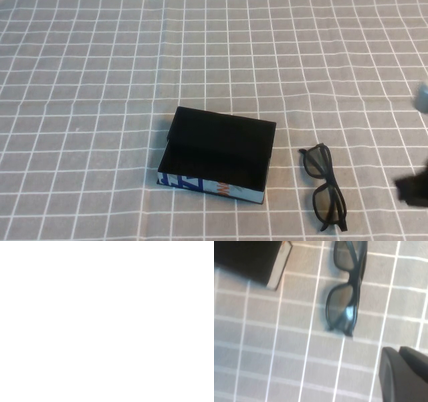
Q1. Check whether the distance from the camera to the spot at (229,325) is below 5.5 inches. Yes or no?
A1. No

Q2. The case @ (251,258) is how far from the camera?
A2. About 10.4 inches.

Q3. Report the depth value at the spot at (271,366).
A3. The depth is 11.8 inches.

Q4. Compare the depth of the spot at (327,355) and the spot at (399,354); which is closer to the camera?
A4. Going with the spot at (399,354).

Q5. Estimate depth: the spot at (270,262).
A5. Somewhere near 10.3 inches.

